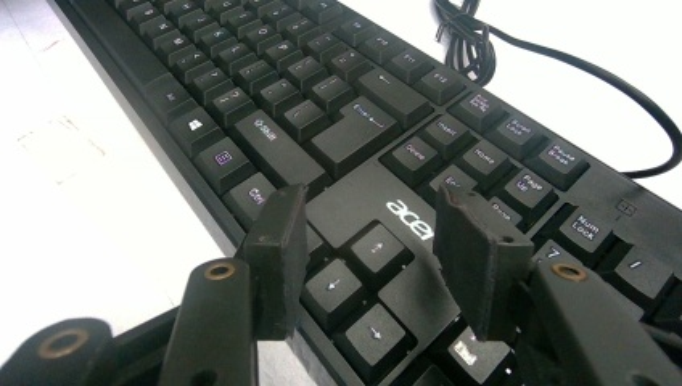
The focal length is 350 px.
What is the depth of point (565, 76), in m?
0.195
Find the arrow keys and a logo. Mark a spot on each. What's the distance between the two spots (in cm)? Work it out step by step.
Arrow keys: at (354, 293), depth ~ 10.8 cm
Logo: at (410, 219), depth ~ 12.5 cm
Difference in the image plane ~ 3.0 cm
Depth difference = 12.5 - 10.8 = 1.7 cm
Straight-line distance = sqrt(difference in the image plane**2 + depth difference**2) = sqrt(3.0**2 + 1.7**2) = 3.4 cm
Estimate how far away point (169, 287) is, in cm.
12.8
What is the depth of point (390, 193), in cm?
13.0
